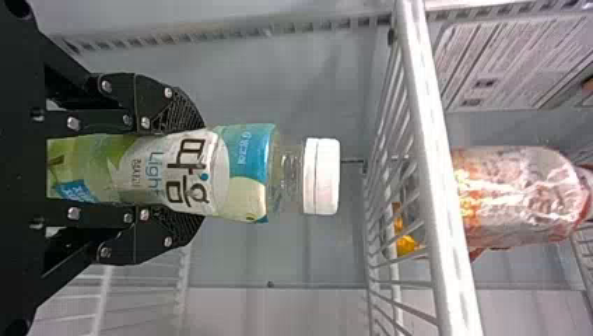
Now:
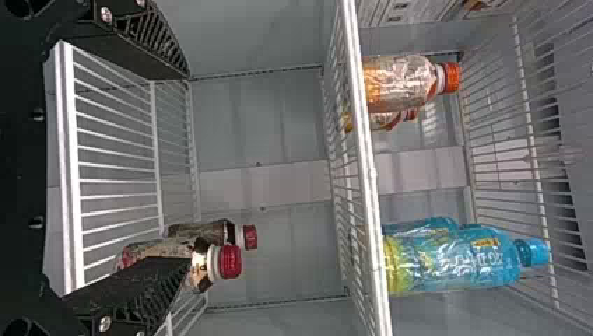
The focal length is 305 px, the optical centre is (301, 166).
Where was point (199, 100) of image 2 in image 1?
hidden
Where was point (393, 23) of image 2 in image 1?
[469, 108]
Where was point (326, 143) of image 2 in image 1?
[366, 264]
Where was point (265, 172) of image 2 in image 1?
[276, 298]
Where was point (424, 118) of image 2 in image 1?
hidden
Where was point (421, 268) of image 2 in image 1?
out of view
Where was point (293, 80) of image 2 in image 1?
hidden
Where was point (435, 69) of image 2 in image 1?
[583, 175]
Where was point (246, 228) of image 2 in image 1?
out of view
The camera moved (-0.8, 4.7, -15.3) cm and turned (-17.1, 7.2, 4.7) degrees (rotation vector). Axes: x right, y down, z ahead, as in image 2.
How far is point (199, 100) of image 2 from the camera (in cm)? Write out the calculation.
Match in image 1: hidden, so can't triangulate
Estimated depth ≈ 63.9 cm
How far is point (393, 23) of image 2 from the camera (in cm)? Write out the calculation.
Match in image 1: (469, 108)
Lens distortion: small
With the camera's turn undone = (469, 108) rotated by (17.1, -7.2, -4.7) degrees = (428, -2)
Shift in x = 428 - 393 = 35 px
Pixels from centre = 428 - 301 = 127 px
Depth = (focal length × move right - pixels from centre × move ahead) / shift = (305 × (-0.8) - 127 × (-15.3)) / 35 = (-244 - (-1943.1)) / 35 = 1699.1 / 35 = 48.5 cm
